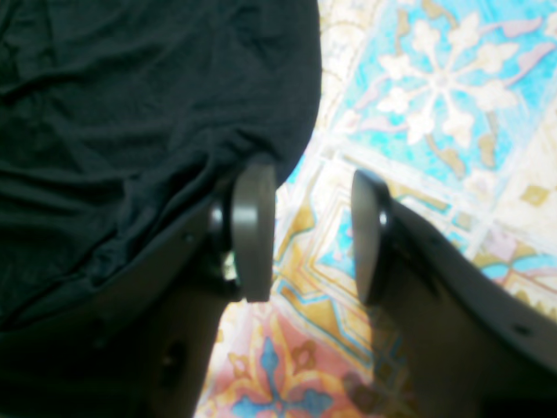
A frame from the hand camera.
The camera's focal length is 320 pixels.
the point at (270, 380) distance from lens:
17cm
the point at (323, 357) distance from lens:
16cm
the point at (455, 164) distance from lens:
14cm
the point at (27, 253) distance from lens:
31cm
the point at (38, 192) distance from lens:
32cm
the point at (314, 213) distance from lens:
17cm
